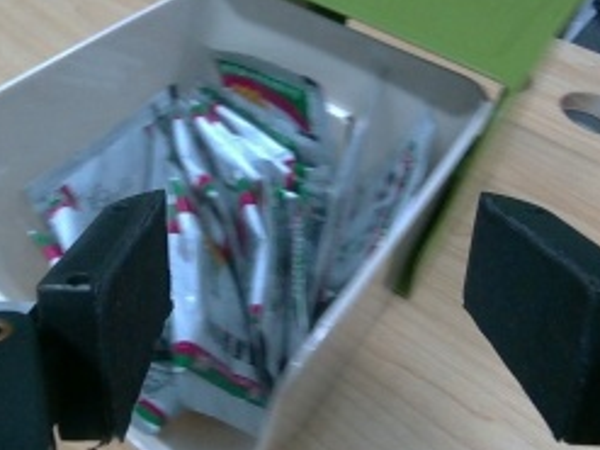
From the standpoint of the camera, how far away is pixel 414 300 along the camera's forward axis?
0.888ft

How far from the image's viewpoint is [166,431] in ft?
0.541

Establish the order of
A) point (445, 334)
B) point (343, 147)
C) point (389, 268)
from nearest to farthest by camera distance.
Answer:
point (389, 268) < point (343, 147) < point (445, 334)

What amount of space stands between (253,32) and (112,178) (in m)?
0.089

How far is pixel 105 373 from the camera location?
70 mm

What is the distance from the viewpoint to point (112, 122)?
0.714ft

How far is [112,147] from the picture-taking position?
22.1 cm

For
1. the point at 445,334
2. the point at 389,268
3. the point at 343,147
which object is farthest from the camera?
the point at 445,334

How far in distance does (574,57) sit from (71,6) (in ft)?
1.344

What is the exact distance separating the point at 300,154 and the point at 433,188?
3.06 inches

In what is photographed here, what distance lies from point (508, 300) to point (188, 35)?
0.609ft

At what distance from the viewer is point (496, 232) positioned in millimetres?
93

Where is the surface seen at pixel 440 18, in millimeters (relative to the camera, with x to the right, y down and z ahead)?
(53, -78, 199)

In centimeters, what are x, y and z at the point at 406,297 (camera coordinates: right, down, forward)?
(5.2, 3.6, 26.7)

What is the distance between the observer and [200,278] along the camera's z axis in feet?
0.580

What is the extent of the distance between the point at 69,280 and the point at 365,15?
162 mm

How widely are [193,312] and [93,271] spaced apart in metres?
0.107

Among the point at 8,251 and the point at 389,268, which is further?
the point at 8,251

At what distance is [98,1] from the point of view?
0.417 meters

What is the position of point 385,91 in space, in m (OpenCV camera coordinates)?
(0.034, -0.054, 0.213)

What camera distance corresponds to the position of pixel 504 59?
18.1 centimetres

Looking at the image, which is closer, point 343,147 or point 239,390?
point 239,390

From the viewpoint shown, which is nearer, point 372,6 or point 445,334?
point 372,6
